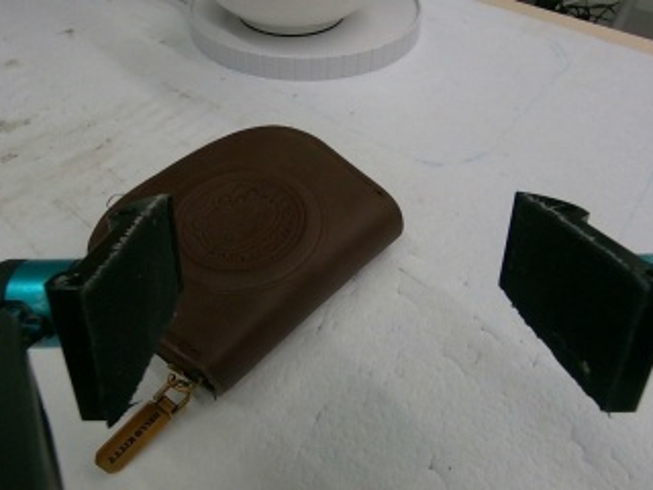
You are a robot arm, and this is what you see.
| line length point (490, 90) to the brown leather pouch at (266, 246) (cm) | 19.6 |
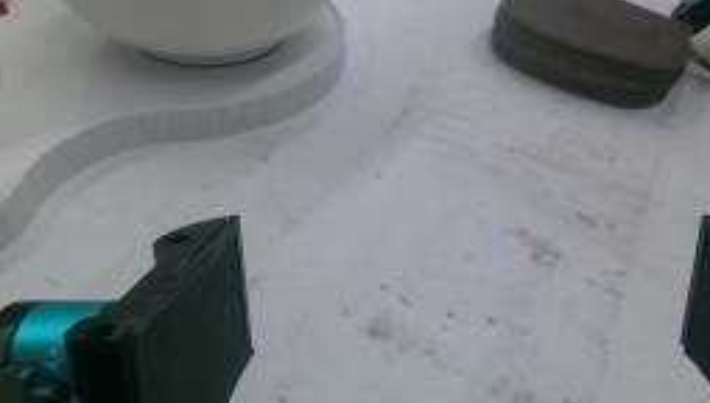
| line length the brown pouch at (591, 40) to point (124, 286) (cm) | 26.0 |
